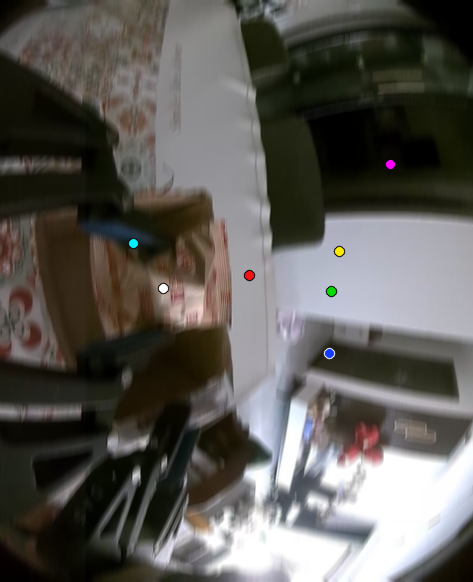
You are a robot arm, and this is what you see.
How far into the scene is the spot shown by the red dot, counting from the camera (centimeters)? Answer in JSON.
{"answer_cm": 47.6}
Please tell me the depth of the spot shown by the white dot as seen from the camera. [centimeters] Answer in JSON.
{"answer_cm": 9.7}
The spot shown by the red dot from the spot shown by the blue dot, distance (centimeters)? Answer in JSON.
{"answer_cm": 285.2}
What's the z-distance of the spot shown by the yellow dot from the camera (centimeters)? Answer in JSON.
{"answer_cm": 108.7}
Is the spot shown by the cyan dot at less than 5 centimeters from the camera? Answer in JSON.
{"answer": false}
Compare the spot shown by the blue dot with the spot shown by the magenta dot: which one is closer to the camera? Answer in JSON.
{"answer": "spot shown by the magenta dot"}
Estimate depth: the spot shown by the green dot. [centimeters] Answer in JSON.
{"answer_cm": 117.4}
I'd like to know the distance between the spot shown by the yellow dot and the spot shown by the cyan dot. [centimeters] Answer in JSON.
{"answer_cm": 120.5}
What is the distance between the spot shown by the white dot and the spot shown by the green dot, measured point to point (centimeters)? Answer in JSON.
{"answer_cm": 125.0}
